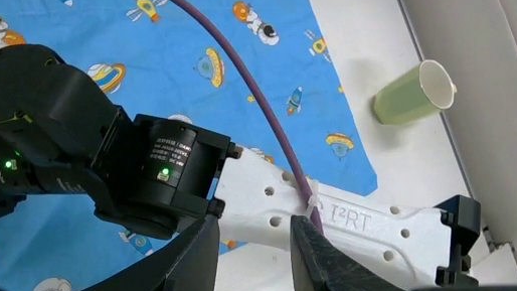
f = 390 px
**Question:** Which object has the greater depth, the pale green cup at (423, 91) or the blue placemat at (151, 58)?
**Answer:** the pale green cup

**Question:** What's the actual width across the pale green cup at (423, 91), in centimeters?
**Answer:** approximately 7.5 centimeters

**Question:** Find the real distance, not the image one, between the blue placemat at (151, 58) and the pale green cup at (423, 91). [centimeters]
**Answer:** approximately 39.1 centimeters

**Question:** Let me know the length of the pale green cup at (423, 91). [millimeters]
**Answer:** approximately 127 millimeters

